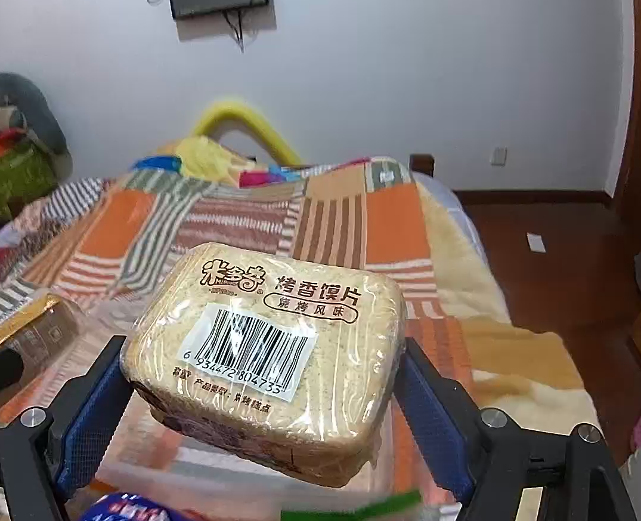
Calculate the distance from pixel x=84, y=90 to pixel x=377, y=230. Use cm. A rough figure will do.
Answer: 153 cm.
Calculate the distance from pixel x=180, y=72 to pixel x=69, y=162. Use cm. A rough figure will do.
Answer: 76 cm.
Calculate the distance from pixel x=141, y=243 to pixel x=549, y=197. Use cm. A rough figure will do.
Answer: 192 cm.
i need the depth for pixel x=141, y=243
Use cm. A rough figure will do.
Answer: 60 cm.
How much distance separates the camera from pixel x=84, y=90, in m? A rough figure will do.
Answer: 1.29 m.
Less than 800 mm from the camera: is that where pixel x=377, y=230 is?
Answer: Yes.
